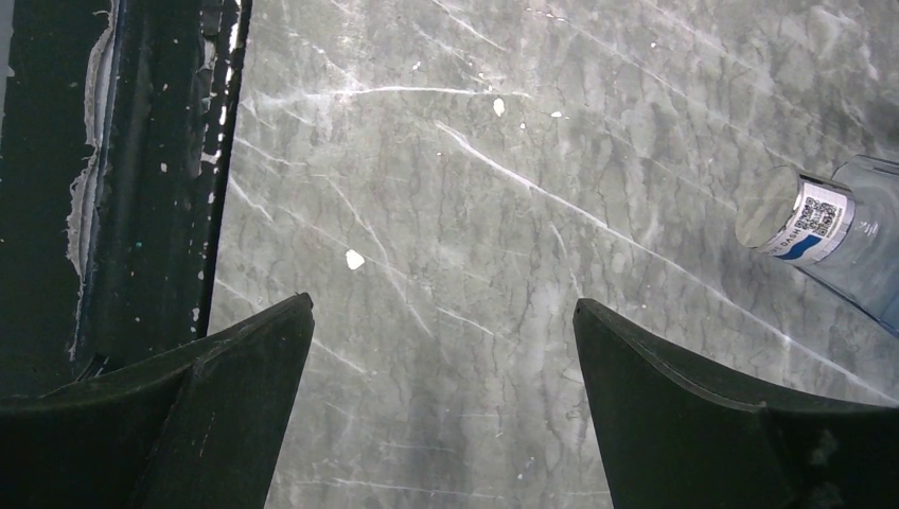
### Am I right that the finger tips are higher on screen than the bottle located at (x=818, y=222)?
No

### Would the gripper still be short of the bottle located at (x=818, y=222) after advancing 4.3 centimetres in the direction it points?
No

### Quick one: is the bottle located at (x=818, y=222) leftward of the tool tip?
No

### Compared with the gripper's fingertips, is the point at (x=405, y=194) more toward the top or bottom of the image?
Top

